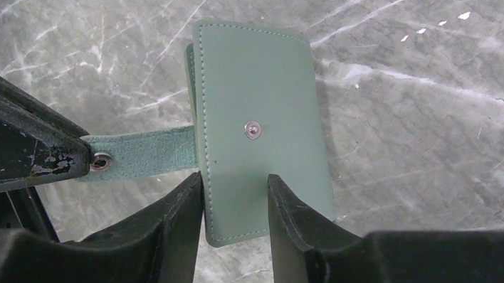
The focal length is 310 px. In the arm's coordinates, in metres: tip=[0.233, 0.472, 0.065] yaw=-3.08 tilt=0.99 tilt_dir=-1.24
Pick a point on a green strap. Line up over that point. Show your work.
Green strap: at (154, 153)
Spot straight below the gripper: (234, 180)
Gap right in the picture ≈ -0.025 m
Gap up in the picture ≈ 0.013 m
Picture right, in the arm's axes = (cos(yaw), sin(yaw)) = (cos(-3.08), sin(-3.08)) = (-0.998, -0.062)
Picture up, in the arm's axes = (-sin(yaw), cos(yaw)) = (0.062, -0.998)
Move = gap right × picture right + gap up × picture up = -0.025 × (-0.998, -0.062) + 0.013 × (0.062, -0.998) = (0.026, -0.011) m
Goal = tip + move = (0.233, 0.472) + (0.026, -0.011) = (0.259, 0.461) m
Distance to move = √(0.026² + (-0.011)²) = 0.028 m
Already lined up (within 0.02 m)? 0.028 ≥ 0.02, so no
